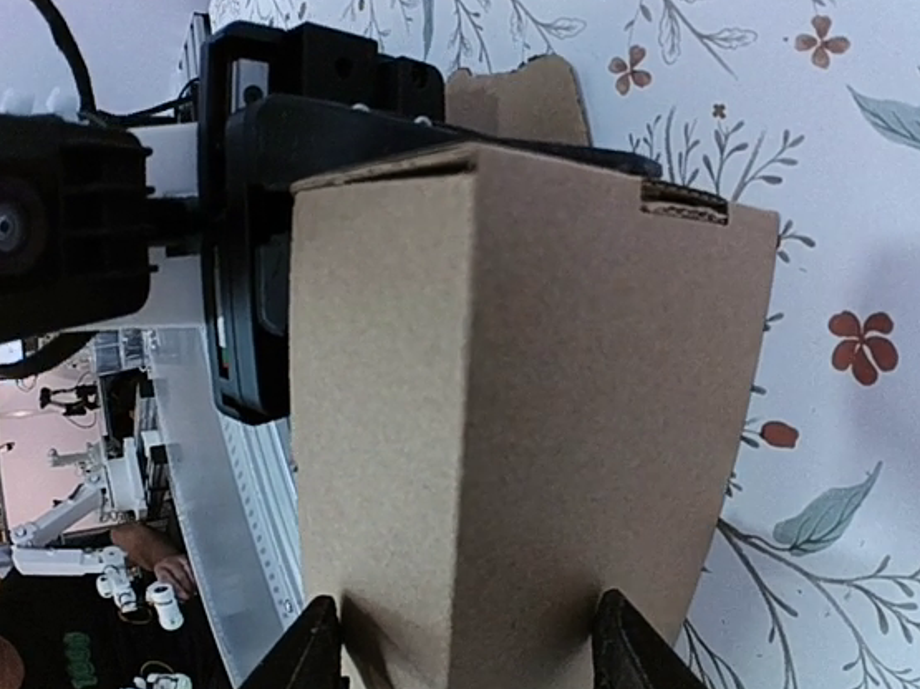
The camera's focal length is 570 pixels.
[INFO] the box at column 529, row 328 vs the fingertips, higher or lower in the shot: higher
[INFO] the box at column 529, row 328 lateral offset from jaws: 0.7 centimeters to the right
